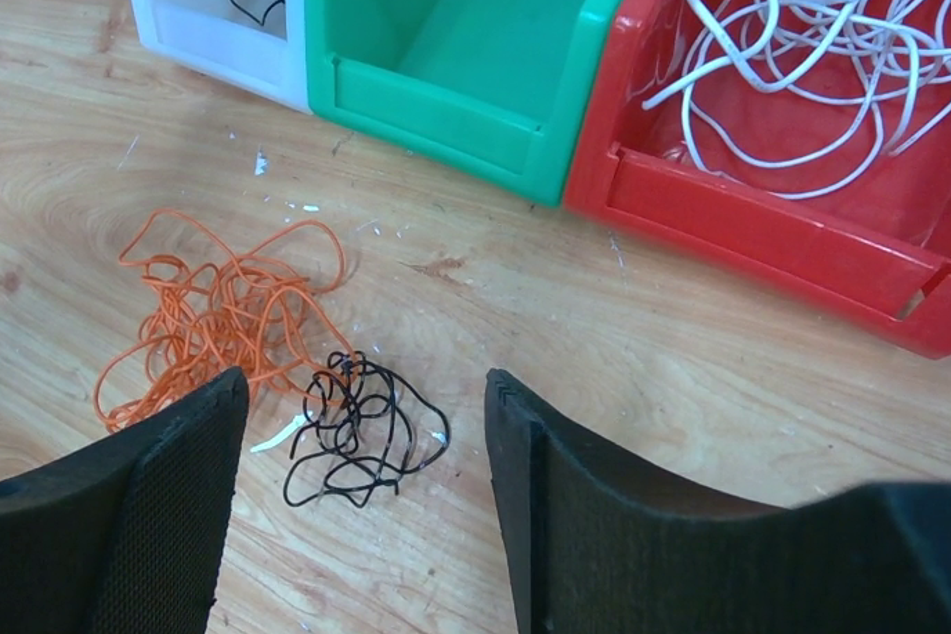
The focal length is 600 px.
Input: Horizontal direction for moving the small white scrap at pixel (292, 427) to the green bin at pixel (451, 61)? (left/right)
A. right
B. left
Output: A. right
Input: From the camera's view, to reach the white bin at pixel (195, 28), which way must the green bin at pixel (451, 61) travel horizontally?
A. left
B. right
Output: A. left
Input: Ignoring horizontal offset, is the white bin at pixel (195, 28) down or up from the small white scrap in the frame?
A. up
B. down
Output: A. up
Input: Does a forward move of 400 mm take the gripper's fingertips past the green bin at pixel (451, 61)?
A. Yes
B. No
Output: A. Yes
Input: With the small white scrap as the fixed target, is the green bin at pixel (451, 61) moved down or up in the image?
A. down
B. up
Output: A. down
